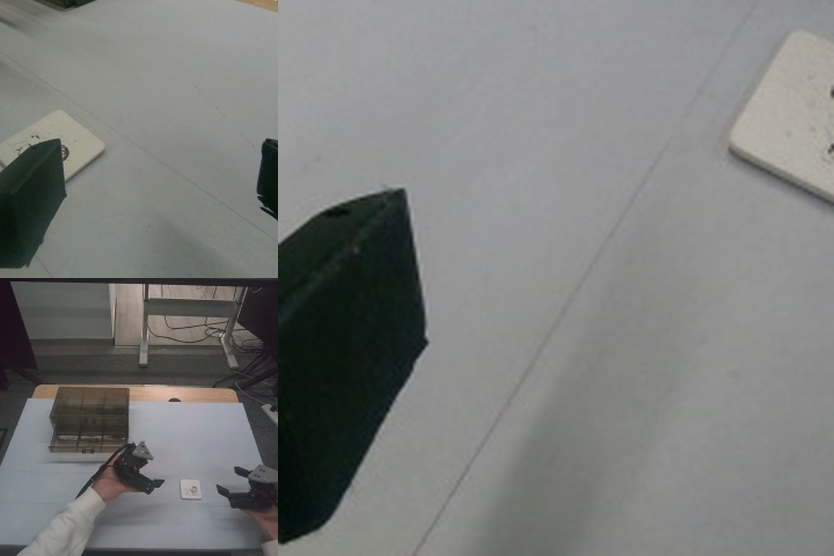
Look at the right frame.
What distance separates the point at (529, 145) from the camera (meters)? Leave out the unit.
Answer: 0.197
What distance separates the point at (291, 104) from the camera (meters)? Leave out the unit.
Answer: 0.204
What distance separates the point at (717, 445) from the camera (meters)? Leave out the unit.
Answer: 0.157
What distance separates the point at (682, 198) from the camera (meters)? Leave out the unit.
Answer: 0.188
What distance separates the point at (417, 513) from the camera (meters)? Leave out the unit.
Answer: 0.153
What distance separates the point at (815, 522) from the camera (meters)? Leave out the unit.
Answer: 0.148
